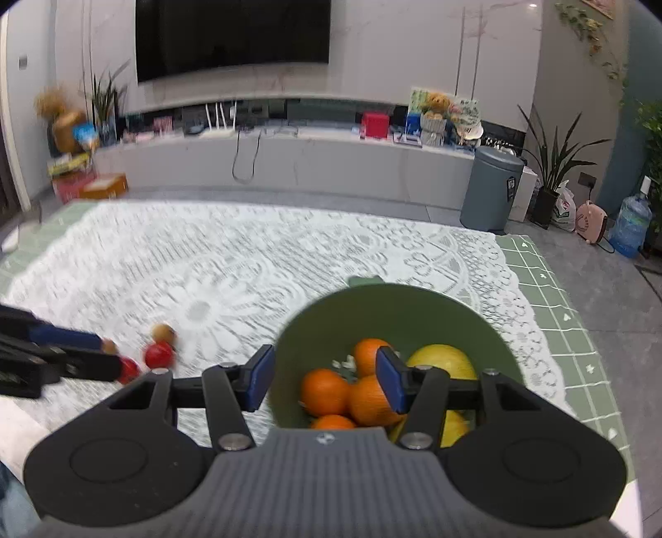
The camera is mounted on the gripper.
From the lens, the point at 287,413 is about 0.213 metres away.
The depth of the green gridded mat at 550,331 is 0.343 metres.
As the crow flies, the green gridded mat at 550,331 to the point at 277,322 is 0.368 metres.
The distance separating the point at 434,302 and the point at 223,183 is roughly 1.633 metres.
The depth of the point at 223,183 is 1.646 metres.
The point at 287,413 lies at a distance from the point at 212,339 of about 0.153 metres.
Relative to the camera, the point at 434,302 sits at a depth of 0.274 metres.
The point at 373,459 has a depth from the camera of 0.049 metres.
